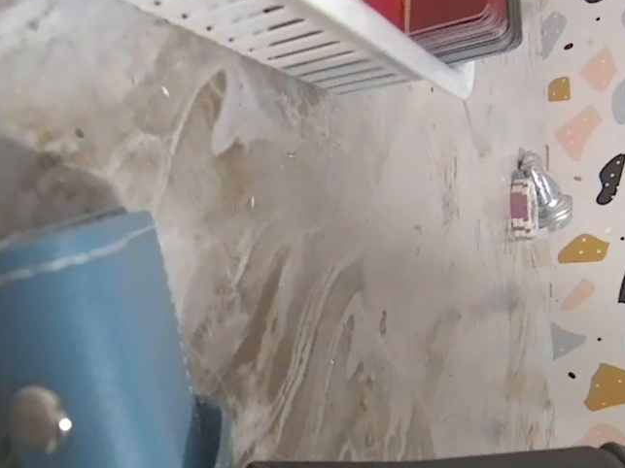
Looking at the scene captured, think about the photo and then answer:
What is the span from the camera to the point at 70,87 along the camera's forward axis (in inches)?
4.94

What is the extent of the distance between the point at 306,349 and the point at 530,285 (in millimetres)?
361

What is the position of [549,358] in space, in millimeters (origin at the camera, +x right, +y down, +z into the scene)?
(190, 101, 569)

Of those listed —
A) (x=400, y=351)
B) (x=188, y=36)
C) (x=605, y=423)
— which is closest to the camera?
(x=188, y=36)

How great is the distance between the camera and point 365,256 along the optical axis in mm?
247

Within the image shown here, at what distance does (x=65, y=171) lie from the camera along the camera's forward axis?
121mm

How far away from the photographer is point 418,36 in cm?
18.4

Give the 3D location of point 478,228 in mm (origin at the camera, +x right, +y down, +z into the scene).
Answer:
(90, 1, 396)

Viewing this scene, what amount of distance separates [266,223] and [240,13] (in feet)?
0.185

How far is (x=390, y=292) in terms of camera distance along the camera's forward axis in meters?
0.266

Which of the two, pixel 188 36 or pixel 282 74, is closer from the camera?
pixel 188 36

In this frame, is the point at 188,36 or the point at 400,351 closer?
the point at 188,36

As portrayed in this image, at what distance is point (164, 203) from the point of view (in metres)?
0.147

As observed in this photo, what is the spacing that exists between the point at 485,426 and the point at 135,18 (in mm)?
304

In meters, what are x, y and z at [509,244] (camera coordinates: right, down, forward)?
(0.126, 0.011, 0.465)

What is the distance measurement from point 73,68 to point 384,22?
2.75 inches

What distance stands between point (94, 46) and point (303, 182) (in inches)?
3.48

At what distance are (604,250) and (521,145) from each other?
7.99 inches

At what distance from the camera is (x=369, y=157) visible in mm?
260

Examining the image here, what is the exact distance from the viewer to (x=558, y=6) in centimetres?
71.3

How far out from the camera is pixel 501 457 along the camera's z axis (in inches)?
5.57

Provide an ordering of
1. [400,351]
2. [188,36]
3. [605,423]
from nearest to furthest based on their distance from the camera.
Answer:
1. [188,36]
2. [400,351]
3. [605,423]

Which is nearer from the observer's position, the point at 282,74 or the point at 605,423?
the point at 282,74
